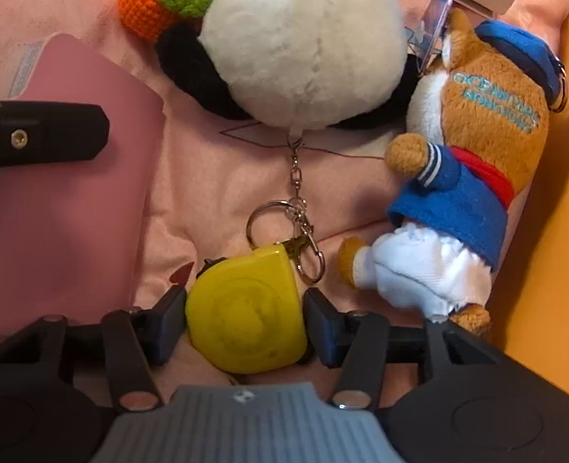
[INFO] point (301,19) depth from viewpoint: 0.104 metres
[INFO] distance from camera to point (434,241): 0.115 metres
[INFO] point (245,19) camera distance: 0.107 metres
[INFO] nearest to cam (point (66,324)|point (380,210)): point (66,324)
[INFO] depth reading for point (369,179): 0.153 metres
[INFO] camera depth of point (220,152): 0.148 metres
